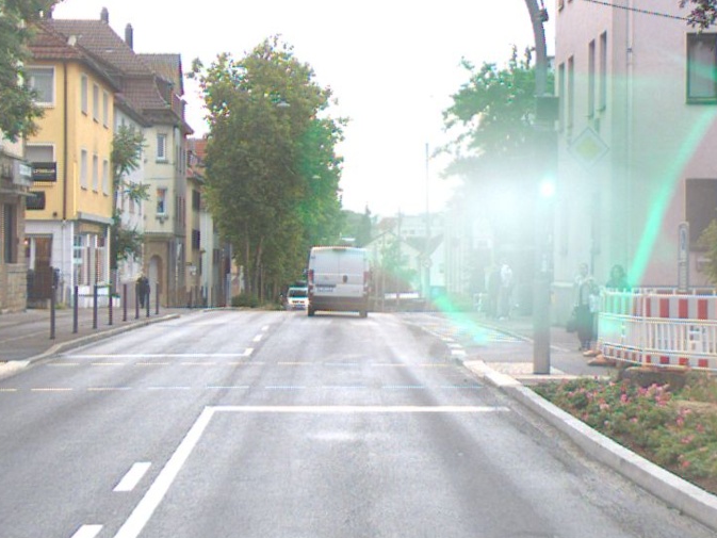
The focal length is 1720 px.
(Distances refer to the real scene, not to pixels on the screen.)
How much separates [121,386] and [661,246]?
20993mm

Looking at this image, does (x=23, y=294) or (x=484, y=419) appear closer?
(x=484, y=419)

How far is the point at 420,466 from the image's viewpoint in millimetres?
12375

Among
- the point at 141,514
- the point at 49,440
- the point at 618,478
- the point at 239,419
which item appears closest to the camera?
the point at 141,514

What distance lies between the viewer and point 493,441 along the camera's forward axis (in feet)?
45.8

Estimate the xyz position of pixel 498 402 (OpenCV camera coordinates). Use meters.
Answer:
(1.44, 1.30, 17.67)

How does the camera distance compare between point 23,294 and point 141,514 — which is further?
point 23,294

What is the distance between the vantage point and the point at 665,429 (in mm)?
13017

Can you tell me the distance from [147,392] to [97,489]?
840 cm

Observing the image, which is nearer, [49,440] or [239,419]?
[49,440]

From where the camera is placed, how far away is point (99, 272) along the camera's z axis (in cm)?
7273

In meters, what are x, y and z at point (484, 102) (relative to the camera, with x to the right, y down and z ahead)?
(4.97, -6.24, 67.53)

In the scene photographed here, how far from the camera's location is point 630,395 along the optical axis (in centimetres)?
1636

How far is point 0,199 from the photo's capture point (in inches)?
1979

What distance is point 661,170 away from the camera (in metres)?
39.0

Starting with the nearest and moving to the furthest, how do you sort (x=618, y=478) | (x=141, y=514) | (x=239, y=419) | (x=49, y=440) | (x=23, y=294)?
(x=141, y=514), (x=618, y=478), (x=49, y=440), (x=239, y=419), (x=23, y=294)

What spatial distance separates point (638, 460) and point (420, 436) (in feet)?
9.04

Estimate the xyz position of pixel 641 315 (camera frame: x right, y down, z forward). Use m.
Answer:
(3.90, 0.62, 23.62)

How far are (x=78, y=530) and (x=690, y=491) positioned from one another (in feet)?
12.3

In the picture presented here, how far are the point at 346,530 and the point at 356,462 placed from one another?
9.83ft

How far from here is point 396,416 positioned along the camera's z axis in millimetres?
16243

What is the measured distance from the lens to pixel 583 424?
1453cm

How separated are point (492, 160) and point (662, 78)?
1122 inches
